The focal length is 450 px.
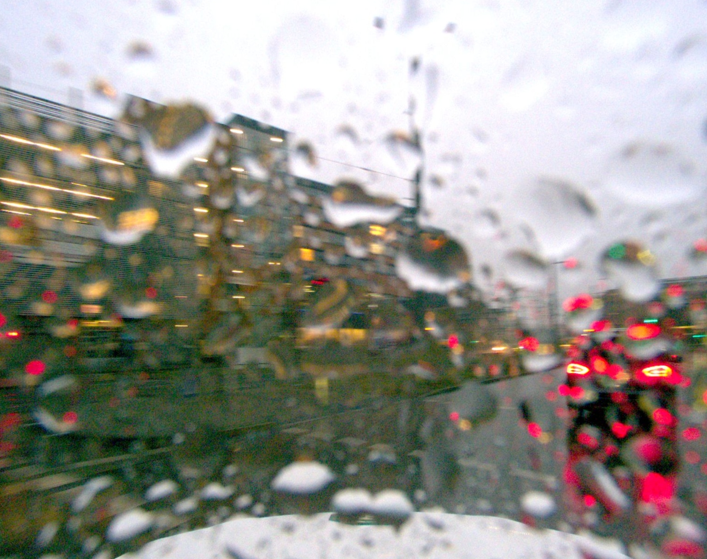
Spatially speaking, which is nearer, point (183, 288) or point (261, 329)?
point (261, 329)

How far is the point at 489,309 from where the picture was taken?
7613 cm

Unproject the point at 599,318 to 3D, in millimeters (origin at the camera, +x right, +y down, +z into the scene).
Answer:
(4448, 699, 8008)

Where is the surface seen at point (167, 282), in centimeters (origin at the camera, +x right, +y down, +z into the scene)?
(-1966, 44, 4840)

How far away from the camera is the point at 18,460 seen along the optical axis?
5.77 metres

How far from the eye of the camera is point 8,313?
37767 millimetres

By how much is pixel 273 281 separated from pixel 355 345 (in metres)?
57.2

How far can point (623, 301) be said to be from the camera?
307 inches

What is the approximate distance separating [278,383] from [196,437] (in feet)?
30.9

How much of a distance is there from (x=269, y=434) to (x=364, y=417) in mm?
2134

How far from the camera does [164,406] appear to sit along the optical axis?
768 centimetres

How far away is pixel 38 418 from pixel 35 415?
41 cm

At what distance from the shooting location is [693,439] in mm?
6841

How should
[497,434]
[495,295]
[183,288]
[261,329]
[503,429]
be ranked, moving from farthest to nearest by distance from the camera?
[183,288]
[495,295]
[261,329]
[503,429]
[497,434]

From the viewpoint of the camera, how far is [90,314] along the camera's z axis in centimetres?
2029

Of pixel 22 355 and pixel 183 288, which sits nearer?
pixel 22 355

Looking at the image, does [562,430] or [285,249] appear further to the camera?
[285,249]

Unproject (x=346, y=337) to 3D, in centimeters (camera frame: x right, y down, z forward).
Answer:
(-97, 893, 6927)

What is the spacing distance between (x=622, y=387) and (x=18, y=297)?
4495 cm

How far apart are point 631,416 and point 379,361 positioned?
3214cm

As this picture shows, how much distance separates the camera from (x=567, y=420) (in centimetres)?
808

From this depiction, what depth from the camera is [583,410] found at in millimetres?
7770

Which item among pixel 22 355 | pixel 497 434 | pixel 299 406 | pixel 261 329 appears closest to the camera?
pixel 497 434
